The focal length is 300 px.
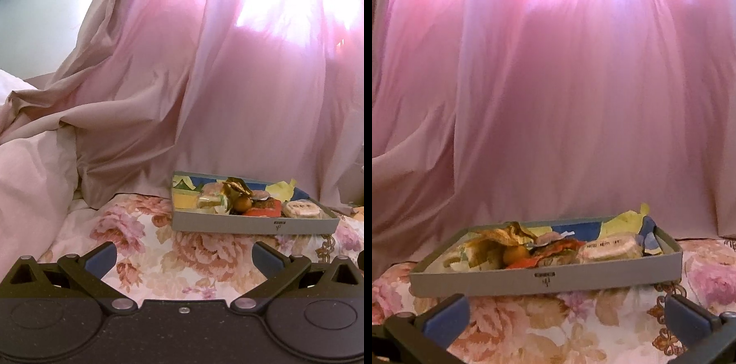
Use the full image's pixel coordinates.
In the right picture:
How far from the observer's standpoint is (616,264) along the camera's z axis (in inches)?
13.08

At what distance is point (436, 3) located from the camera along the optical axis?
25.00 inches

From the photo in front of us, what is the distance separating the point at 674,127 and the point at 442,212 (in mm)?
529

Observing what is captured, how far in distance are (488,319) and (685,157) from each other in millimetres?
550

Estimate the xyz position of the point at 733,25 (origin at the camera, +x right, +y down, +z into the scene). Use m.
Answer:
(0.408, -0.385, 0.557)

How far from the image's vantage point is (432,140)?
567 millimetres

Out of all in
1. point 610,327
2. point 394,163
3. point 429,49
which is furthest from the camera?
point 429,49

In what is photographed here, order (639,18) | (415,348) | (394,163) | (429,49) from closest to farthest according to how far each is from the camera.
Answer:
(415,348) → (394,163) → (639,18) → (429,49)

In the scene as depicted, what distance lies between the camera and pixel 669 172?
648 mm

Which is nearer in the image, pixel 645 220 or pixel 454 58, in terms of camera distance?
pixel 645 220

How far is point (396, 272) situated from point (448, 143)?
264mm

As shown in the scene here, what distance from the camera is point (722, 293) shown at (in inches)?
12.42

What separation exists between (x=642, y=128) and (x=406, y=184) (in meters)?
0.485

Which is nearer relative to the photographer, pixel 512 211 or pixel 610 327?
pixel 610 327

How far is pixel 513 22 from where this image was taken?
0.650m

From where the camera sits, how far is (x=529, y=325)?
13.64 inches

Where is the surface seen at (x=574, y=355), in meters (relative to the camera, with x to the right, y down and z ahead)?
(0.023, 0.198, 0.308)

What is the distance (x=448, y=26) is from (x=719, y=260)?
2.441 feet

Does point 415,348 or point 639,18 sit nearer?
point 415,348

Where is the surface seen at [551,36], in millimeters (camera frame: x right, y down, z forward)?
(-9, -333, 636)

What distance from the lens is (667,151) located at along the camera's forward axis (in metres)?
0.637

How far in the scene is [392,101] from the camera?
615 millimetres

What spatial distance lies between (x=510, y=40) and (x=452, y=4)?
7.58 inches
